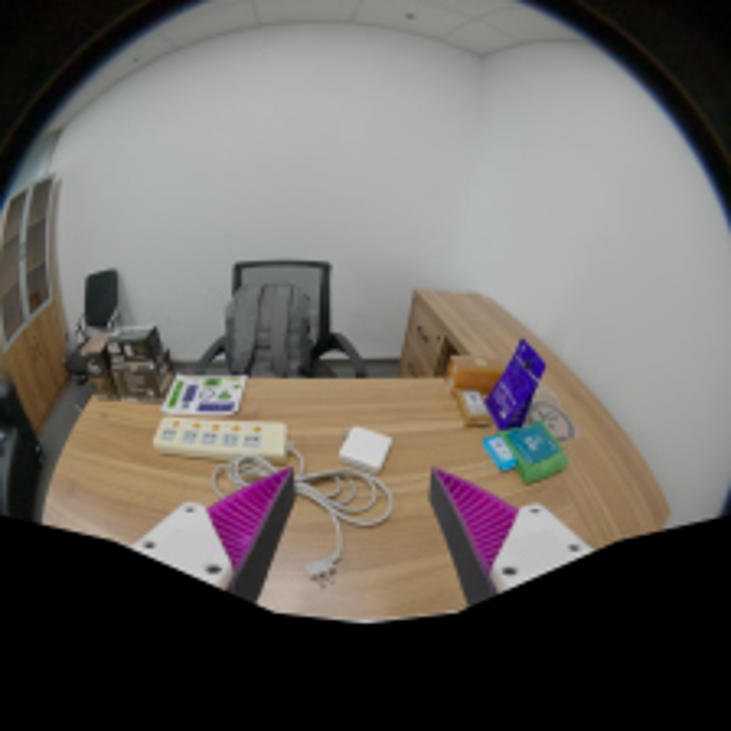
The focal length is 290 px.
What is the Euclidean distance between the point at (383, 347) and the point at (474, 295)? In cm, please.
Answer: 78
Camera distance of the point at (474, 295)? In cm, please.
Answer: 148
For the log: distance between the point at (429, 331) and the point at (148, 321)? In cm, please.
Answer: 177
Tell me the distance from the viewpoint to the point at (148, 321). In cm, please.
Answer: 149
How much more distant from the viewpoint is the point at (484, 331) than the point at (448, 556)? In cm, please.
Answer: 72
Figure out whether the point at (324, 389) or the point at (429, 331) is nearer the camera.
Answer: point at (324, 389)
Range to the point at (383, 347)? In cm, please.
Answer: 203
